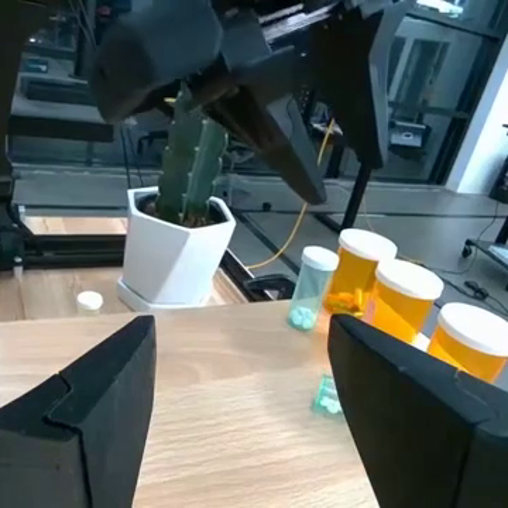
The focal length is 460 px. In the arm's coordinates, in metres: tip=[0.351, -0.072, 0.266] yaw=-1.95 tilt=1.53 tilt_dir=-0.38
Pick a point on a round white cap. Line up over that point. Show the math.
Round white cap: pixel (474, 326)
Spot straight below the gripper: below the image
Error right in the image ≈ 0.160 m
Error up in the image ≈ 0.140 m
Image right, in the arm's axes = (cos(yaw), sin(yaw)) = (cos(-1.95), sin(-1.95)) = (-0.370, -0.929)
Image up, in the arm's axes = (-sin(yaw), cos(yaw)) = (0.929, -0.370)
Move = error right * image right + error up * image up = 0.160 * (-0.370, -0.929) + 0.140 * (0.929, -0.370) = (0.071, -0.200) m
Goal = tip + move = (0.351, -0.072) + (0.071, -0.200) = (0.422, -0.272) m
Length of the move = sqrt(0.071^2 + (-0.200)^2) = 0.212 m
Lined up already (within 0.02 m)? 0.212 >= 0.02, so no
